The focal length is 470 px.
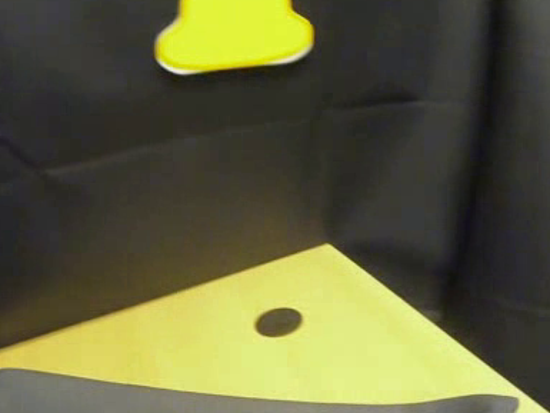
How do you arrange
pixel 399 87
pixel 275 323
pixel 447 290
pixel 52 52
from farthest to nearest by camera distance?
pixel 447 290 > pixel 399 87 > pixel 275 323 > pixel 52 52

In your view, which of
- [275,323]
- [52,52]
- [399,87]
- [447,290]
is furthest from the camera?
[447,290]

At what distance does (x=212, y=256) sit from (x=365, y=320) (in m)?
0.215

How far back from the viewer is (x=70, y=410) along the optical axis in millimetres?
362

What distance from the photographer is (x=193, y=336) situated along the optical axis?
46.6cm

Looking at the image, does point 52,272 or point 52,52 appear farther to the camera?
point 52,272

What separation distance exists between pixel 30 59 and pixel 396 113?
430 mm

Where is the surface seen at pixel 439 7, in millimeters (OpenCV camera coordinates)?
(202, -296, 510)

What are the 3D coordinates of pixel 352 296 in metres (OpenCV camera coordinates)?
(0.087, 0.113, 0.499)

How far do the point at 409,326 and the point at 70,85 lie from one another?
0.421 metres

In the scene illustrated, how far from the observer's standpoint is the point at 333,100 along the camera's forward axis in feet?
1.730

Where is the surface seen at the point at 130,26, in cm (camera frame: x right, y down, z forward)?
(-13.5, -19.9, 39.2)

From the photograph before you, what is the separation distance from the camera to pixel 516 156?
1.754ft

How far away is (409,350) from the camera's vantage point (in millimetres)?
389

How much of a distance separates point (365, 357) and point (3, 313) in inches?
16.45

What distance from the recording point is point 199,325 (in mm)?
487

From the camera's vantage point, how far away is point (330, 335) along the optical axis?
1.422 ft

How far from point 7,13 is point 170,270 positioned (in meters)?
0.382

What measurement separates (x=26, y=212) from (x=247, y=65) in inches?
11.19

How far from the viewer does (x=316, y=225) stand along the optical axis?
0.608 meters

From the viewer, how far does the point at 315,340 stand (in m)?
0.429

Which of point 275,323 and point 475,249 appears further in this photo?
point 475,249

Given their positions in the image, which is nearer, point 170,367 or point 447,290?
point 170,367
